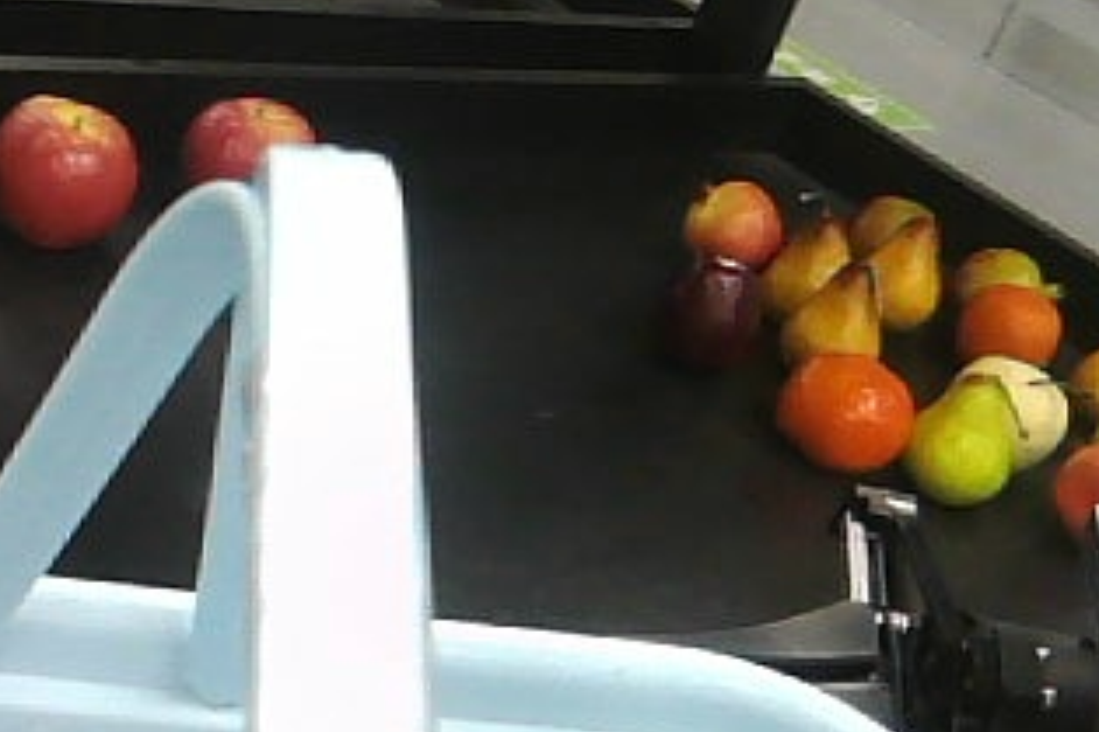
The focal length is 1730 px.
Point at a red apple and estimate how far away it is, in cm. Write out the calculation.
Location: (61, 159)
Edges: (29, 235), (93, 107)
Span in the image = sqrt((93 - 29)^2 + (235 - 107)^2) = 143 px
Actual span: about 9.0 cm
Distance from the camera = focal length * actual span / span in the image = 1730 * 9.0 / 143 = 108.9 cm
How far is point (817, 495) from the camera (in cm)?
113.3
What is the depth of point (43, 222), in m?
1.081
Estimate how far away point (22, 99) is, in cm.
117.4
